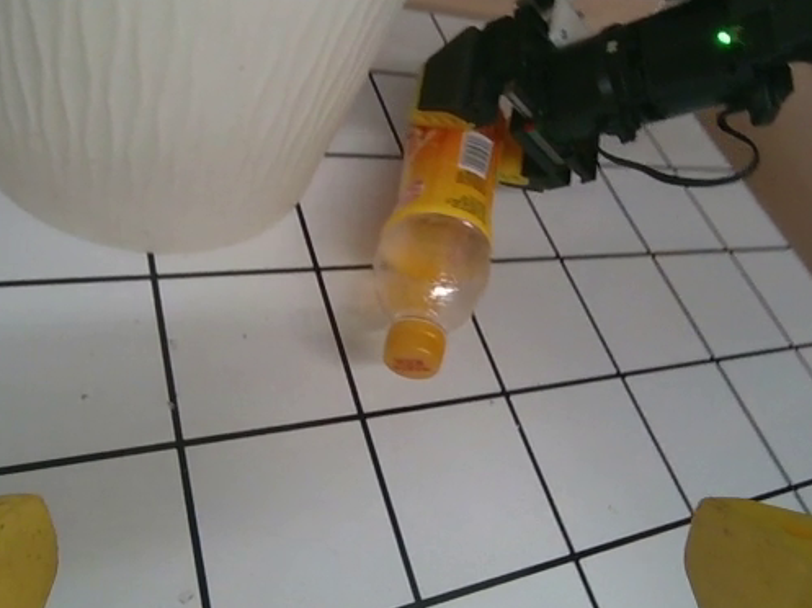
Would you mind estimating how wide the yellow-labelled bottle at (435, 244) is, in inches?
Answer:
2.4 inches
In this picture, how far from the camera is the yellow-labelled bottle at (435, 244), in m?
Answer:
0.344 metres
